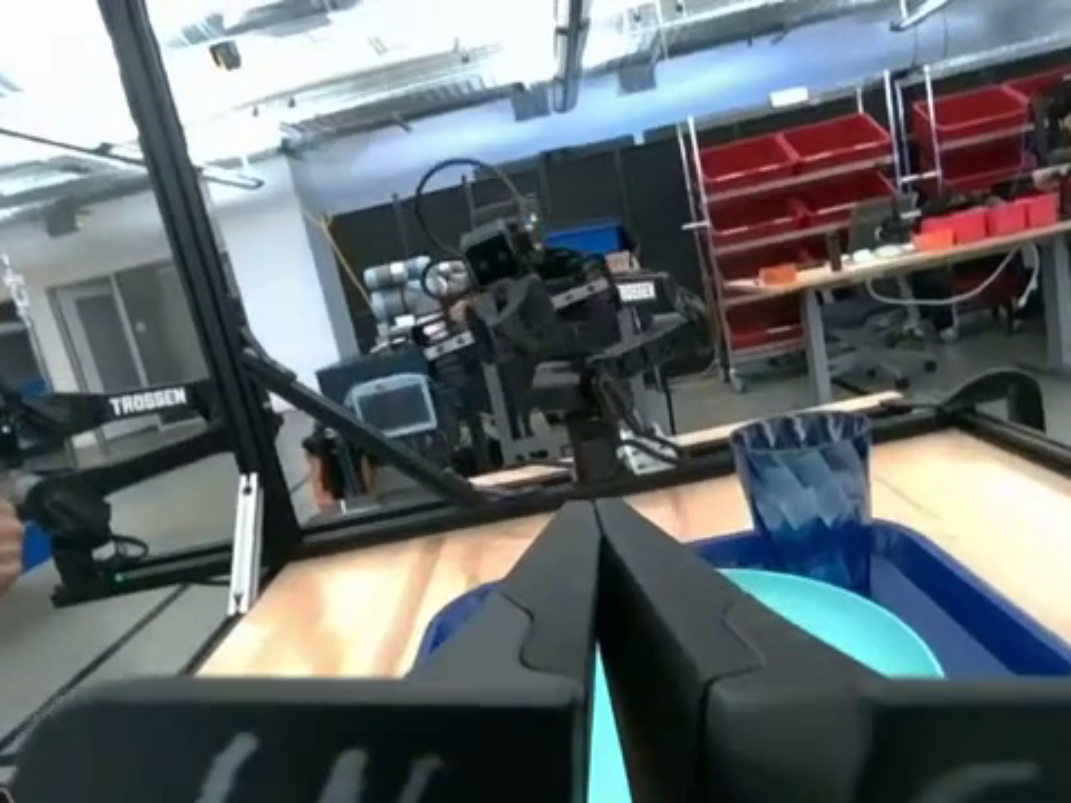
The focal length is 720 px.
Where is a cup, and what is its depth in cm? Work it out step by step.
Pixel: (799, 453)
Edge pixels: (749, 505), (867, 503)
Span in the image = √((867 - 749)² + (505 - 503)²) = 118 px
Real span ≈ 7.1 cm
Distance from the camera = focal length × real span / span in the image = 720 × 7.1 / 118 = 43.3 cm
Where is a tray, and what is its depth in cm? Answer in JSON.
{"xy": [989, 639], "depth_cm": 38.5}
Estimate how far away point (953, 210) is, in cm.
323.9
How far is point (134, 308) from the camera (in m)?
4.60
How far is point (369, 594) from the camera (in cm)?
64.2
